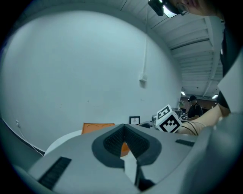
The camera sees the box at (98, 127) at a depth of 358mm.
In camera coordinates, the spot at (133, 61) has a depth of 586mm.
The real-world distance between the spot at (168, 105) and the box at (98, 127) is approximately 428mm.
The depth of the spot at (144, 55) is 641mm.
The spot at (133, 61) and the spot at (144, 55) sit about 227mm from each other.
The 3D distance between the spot at (158, 73) and the spot at (73, 67) comes to 1096mm.
Of the spot at (104, 84) and the spot at (168, 105), the one nearer the lens is the spot at (168, 105).
